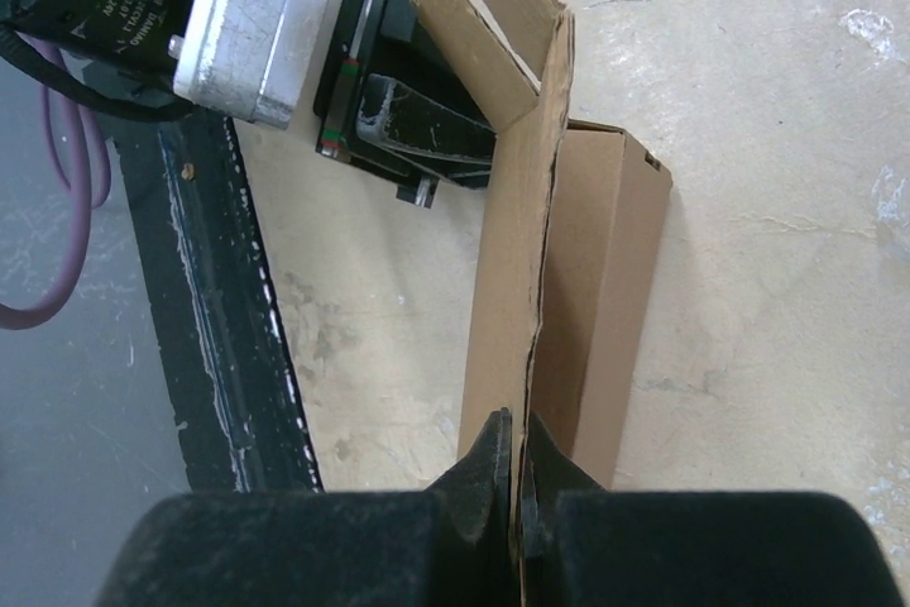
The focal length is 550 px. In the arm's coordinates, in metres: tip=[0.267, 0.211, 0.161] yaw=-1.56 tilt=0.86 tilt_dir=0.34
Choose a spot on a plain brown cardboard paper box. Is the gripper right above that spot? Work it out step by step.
Plain brown cardboard paper box: pixel (555, 369)
Where the gripper would land: (579, 377)
Offset right in the picture ~ -0.010 m
Offset up in the picture ~ 0.002 m
Picture right, in the arm's axes = (cos(yaw), sin(yaw)) = (cos(-1.56), sin(-1.56)) = (0.011, -1.000)
Picture up, in the arm's axes = (-sin(yaw), cos(yaw)) = (1.000, 0.011)
Move = offset right * picture right + offset up * picture up = -0.010 * (0.011, -1.000) + 0.002 * (1.000, 0.011) = (0.002, 0.010) m
Goal = tip + move = (0.267, 0.211) + (0.002, 0.010) = (0.269, 0.221) m
Length of the move = sqrt(0.002**2 + 0.010**2) = 0.010 m
Lined up (within 0.02 m)? 0.010 < 0.02, so yes
